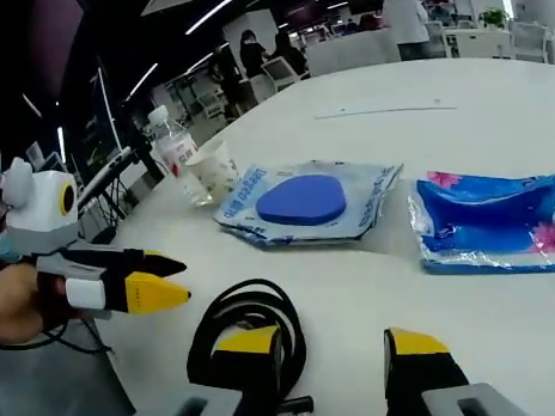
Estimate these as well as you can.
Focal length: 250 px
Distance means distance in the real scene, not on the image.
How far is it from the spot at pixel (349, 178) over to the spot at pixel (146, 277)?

222 mm

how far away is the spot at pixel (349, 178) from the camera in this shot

268 mm

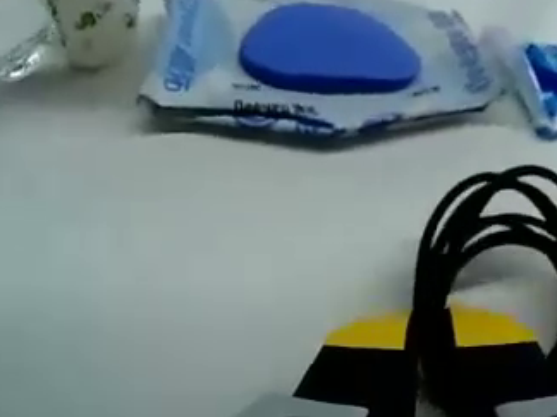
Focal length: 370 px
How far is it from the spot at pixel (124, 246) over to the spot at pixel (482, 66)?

229 mm

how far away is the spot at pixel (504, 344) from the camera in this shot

73 mm

